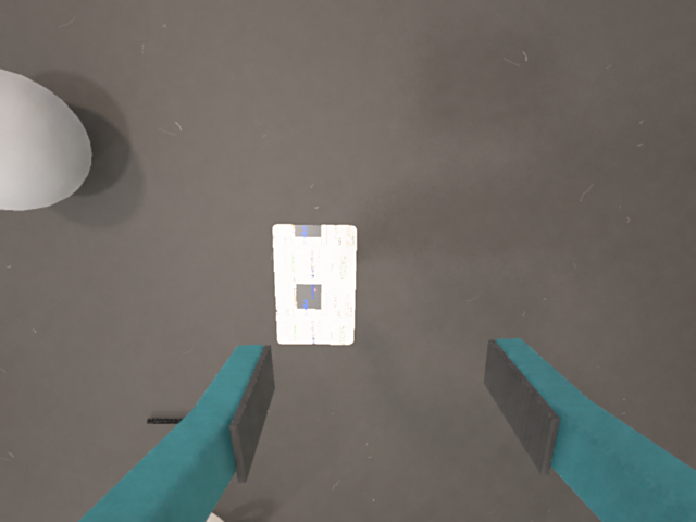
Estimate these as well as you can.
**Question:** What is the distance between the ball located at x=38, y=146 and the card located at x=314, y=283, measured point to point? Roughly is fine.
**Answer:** 154 millimetres

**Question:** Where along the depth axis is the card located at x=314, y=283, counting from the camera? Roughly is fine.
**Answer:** 221 millimetres

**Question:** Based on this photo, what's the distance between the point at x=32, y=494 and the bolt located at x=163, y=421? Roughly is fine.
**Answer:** 141 millimetres

